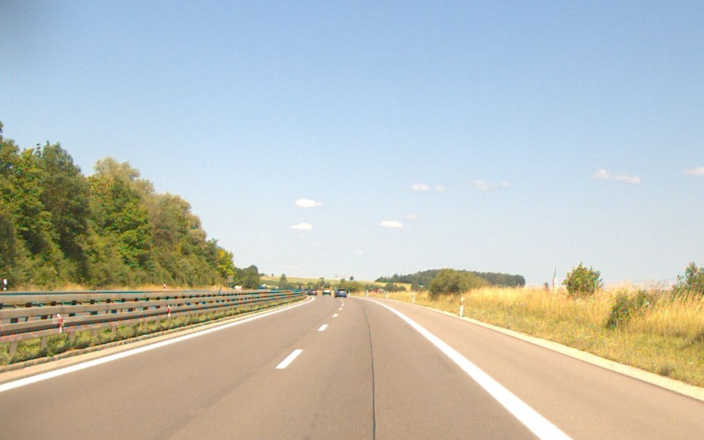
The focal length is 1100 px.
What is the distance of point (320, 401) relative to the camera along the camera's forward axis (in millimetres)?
14549

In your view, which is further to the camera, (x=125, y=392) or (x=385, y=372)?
(x=385, y=372)

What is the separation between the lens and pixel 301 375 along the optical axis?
61.5 feet

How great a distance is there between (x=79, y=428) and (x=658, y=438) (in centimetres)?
611

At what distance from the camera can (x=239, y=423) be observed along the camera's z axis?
12120 mm

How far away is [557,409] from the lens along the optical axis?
45.9ft

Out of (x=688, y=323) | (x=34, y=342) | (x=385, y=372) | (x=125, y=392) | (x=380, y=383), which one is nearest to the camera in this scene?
(x=125, y=392)

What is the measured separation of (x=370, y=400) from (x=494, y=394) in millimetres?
2017

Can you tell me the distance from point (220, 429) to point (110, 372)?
26.5 feet

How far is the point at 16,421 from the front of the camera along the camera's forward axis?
12.3 m

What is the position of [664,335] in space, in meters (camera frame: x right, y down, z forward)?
(8.22, 2.88, 28.53)

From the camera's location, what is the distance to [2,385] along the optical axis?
1639cm

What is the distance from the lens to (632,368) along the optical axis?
2145cm

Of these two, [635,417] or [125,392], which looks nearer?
[635,417]

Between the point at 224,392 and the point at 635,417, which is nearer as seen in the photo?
the point at 635,417

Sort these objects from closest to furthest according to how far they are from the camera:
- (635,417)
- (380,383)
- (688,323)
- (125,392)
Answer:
(635,417)
(125,392)
(380,383)
(688,323)

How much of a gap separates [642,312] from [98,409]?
23844 millimetres

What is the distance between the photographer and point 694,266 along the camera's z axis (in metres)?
35.0

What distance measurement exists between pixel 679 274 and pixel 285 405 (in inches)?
942

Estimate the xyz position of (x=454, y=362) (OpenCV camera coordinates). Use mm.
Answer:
(2114, 2789, 22440)

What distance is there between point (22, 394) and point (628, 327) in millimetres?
22107

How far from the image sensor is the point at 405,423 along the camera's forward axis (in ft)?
40.1

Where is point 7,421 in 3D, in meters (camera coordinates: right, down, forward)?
(-3.80, 2.12, 12.18)
